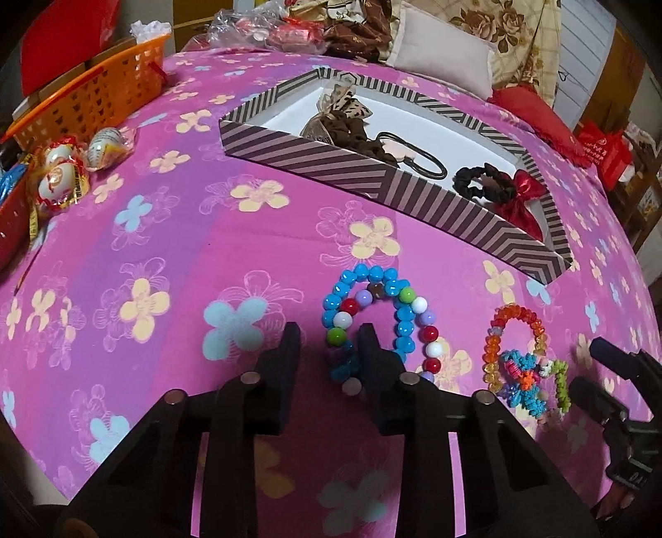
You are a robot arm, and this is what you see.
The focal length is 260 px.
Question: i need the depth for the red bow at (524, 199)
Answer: 8.1 in.

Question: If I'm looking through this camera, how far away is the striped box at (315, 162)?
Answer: 7.1 in.

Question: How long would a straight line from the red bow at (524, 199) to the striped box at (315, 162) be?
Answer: 8.7 in.

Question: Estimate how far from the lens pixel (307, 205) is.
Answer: 7.2 in.

